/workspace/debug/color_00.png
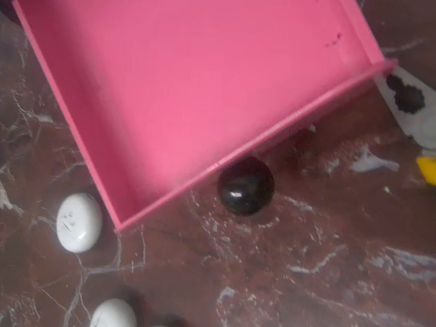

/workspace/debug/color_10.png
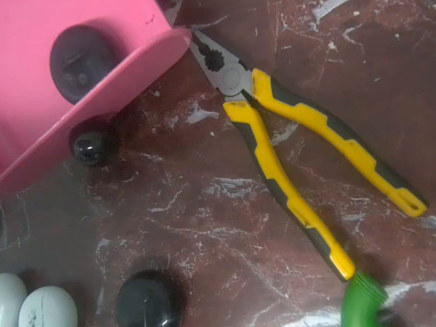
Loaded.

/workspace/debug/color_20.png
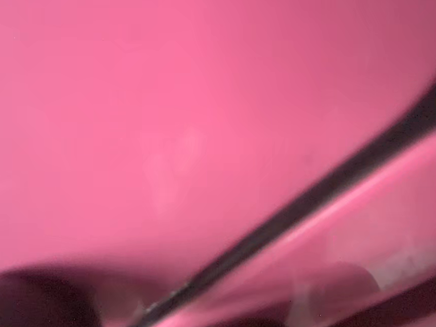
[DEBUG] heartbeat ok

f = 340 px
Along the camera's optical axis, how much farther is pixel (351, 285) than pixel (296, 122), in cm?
4 centimeters.

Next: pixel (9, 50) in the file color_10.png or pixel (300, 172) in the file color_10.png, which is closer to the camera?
Pixel (300, 172) in the file color_10.png.

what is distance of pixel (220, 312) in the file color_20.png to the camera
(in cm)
9 centimeters.

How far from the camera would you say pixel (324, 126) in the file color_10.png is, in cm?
19 centimeters.

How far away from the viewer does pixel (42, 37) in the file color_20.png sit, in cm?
4 centimeters.

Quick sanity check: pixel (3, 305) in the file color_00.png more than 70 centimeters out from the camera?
Nope.

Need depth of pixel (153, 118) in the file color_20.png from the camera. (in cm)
5 centimeters.

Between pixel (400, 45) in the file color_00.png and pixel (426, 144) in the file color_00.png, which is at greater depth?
Pixel (400, 45) in the file color_00.png.

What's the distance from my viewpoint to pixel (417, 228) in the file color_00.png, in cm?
17 centimeters.

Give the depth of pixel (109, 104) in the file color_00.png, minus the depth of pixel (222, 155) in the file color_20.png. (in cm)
19 centimeters.

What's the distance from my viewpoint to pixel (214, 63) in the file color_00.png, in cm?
21 centimeters.

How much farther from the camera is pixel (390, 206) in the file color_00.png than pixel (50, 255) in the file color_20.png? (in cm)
11 centimeters.

